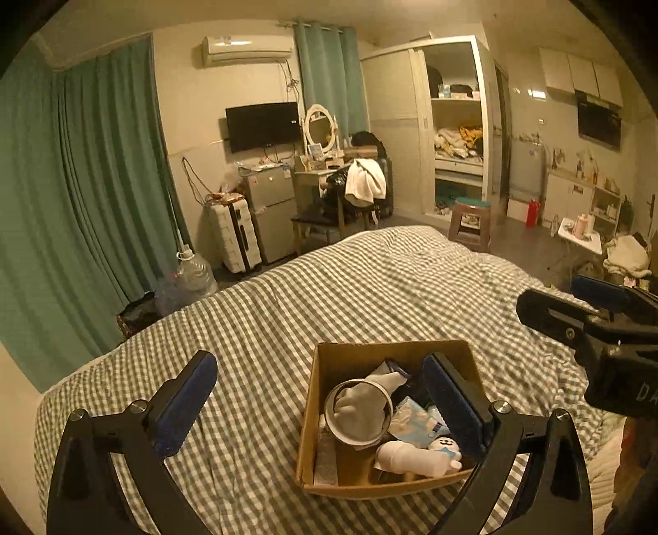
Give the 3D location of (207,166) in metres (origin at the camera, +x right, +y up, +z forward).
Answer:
(-0.978, 1.006, 1.907)

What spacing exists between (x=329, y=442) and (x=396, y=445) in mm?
93

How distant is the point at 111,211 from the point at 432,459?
7.978 feet

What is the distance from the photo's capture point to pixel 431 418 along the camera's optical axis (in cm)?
27.5

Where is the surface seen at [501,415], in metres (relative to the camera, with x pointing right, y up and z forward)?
(0.063, -0.046, 0.061)

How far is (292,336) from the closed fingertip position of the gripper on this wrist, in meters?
0.362

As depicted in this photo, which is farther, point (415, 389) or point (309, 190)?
point (309, 190)

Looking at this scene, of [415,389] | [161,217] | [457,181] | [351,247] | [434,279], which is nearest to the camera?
[415,389]

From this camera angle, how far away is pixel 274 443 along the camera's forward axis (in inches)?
12.38

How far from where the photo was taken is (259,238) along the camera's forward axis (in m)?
2.061

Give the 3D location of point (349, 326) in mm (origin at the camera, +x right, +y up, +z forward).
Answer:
(60, -88, 489)

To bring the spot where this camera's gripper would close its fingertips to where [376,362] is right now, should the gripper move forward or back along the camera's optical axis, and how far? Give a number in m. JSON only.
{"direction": "forward", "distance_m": 0.206}

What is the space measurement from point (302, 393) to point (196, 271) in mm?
1449

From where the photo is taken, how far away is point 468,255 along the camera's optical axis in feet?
2.411

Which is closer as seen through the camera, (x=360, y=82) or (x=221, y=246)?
(x=221, y=246)

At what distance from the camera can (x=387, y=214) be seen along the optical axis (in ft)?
9.307

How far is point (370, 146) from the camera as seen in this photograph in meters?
2.384

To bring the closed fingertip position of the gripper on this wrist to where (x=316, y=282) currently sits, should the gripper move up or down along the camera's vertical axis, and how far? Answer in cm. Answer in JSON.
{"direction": "up", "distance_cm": 3.4}

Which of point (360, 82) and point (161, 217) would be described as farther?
point (360, 82)

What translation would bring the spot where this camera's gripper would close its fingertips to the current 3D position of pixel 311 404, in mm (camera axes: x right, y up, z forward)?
(-8, -109, 141)

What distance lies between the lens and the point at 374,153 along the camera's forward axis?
235.4 centimetres

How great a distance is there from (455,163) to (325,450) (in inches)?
107.46

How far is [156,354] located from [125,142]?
6.614ft

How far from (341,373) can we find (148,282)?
225.4 cm

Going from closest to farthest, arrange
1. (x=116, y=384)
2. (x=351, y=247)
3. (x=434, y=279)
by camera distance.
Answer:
1. (x=116, y=384)
2. (x=434, y=279)
3. (x=351, y=247)

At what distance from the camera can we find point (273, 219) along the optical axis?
208.3 cm

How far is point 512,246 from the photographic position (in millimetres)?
2004
